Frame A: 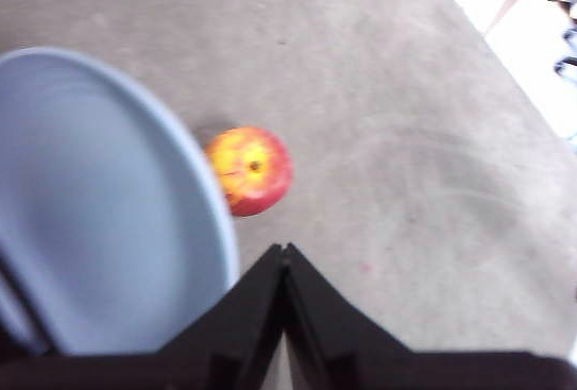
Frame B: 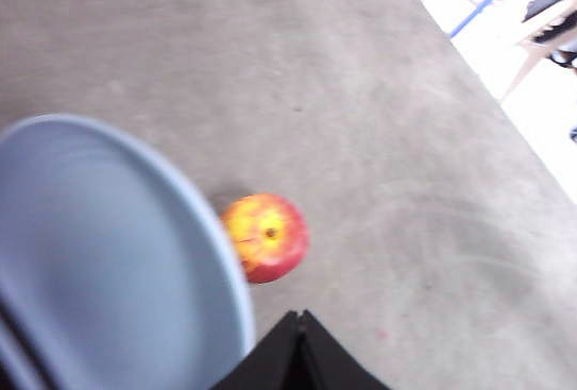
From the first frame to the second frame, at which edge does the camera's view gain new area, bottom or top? top
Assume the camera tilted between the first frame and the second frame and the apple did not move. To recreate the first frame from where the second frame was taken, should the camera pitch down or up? down
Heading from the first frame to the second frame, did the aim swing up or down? up
